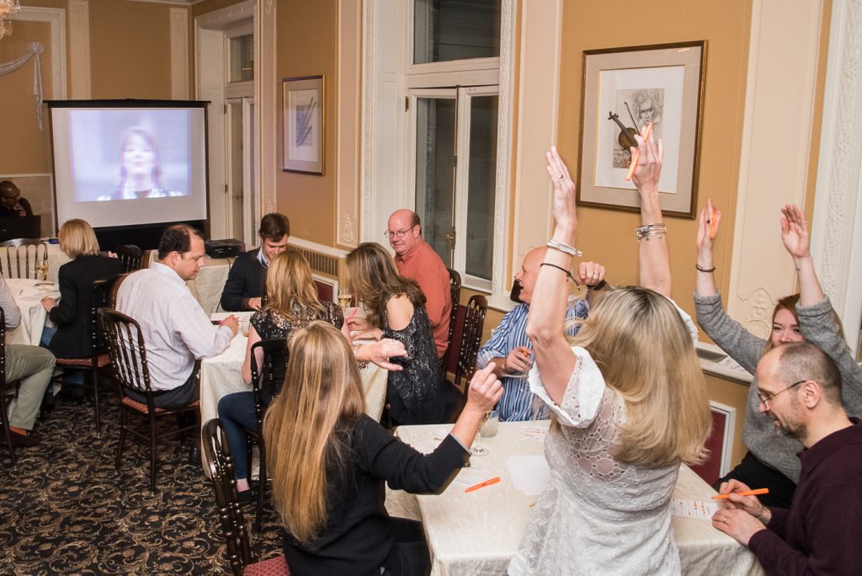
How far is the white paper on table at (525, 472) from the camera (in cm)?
255.6
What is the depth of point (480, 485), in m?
2.463
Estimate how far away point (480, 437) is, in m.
2.701
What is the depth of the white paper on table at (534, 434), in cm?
289.5
